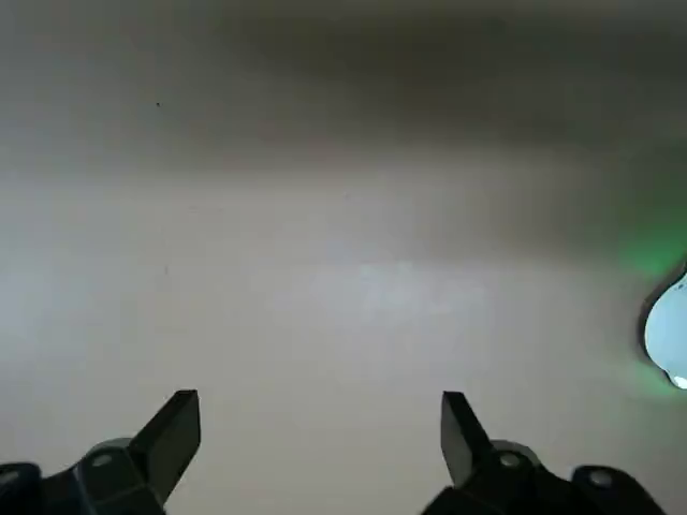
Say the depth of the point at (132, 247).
about 0.475 m

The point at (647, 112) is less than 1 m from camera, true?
yes

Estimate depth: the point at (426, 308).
about 0.541 m

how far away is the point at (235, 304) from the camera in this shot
about 0.505 m

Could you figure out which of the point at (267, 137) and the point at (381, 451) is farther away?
the point at (381, 451)

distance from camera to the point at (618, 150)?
about 0.534 m

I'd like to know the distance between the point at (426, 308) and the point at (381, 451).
about 0.211 m

